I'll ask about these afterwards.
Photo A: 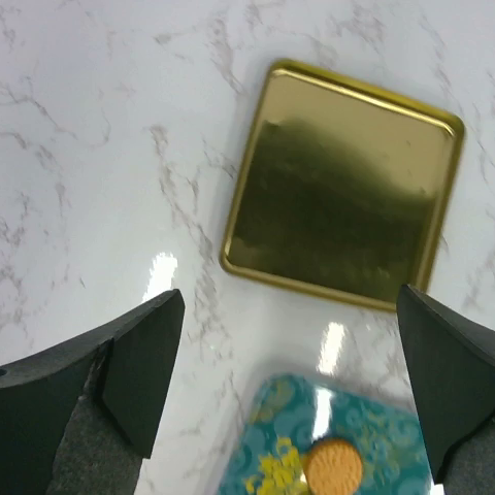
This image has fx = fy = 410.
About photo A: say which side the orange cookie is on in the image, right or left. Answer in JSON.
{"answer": "right"}
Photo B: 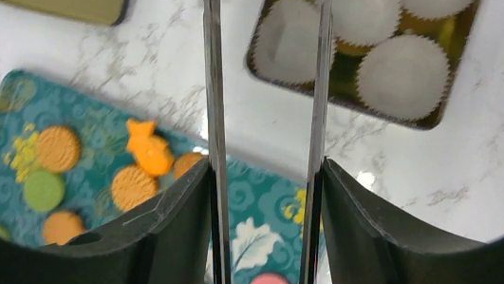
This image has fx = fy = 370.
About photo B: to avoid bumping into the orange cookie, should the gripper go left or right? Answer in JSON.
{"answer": "right"}
